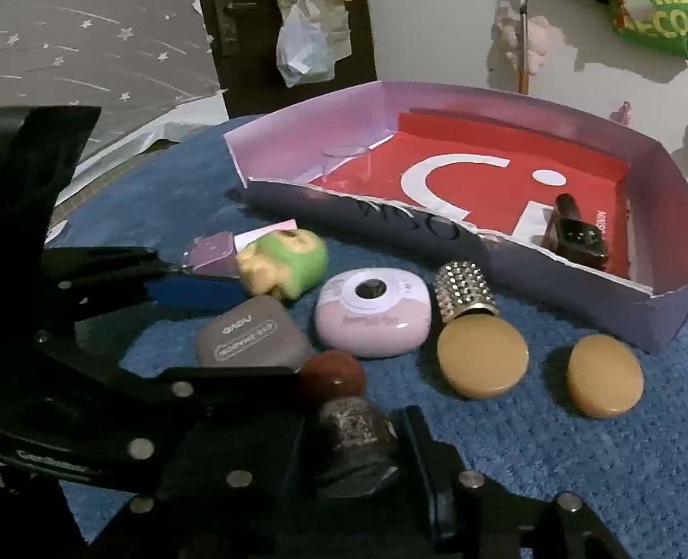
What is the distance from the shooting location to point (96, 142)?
1.909 feet

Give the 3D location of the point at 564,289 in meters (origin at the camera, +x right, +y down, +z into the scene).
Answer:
(0.103, 0.001, 0.134)

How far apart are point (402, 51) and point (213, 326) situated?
1.515 metres

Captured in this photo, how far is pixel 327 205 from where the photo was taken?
0.201m

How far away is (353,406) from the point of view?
0.339 feet

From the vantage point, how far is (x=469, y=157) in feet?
0.986

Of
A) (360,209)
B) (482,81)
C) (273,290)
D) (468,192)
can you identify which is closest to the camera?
(273,290)

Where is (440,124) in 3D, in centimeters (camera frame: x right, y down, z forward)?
(10.2, -17.2, 33.0)

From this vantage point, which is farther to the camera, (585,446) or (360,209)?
(360,209)

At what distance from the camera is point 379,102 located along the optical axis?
14.26 inches

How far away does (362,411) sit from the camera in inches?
4.00

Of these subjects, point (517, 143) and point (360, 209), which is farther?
point (517, 143)

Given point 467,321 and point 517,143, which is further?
point 517,143

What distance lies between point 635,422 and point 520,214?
6.45 inches

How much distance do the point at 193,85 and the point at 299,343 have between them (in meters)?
0.898

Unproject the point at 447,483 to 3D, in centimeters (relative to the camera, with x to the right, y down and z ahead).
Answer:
(2.6, 4.9, 6.9)

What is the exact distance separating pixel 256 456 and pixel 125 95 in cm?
87.8

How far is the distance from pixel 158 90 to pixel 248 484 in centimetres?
91.4

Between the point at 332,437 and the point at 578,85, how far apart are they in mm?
1362

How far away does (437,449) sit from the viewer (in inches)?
3.30

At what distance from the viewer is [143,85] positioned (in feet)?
2.032

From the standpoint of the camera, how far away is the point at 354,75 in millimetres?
1260

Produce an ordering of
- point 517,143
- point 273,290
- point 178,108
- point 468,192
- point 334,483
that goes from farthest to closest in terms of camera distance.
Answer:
point 178,108 > point 517,143 > point 468,192 > point 273,290 > point 334,483
